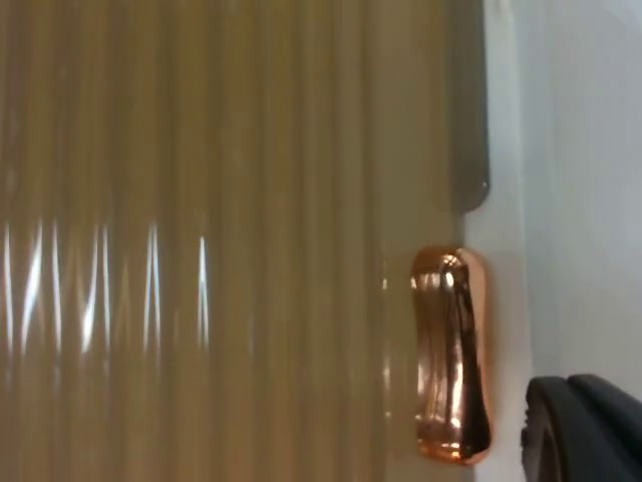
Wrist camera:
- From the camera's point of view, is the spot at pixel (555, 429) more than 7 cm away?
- yep
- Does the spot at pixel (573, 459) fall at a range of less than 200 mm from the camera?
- yep
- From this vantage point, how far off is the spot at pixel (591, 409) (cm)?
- Maybe 10.2 cm.
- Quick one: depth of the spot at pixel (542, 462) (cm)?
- It's roughly 10.8 cm from the lens.
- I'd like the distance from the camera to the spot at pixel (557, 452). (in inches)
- Looks like 3.7 in.
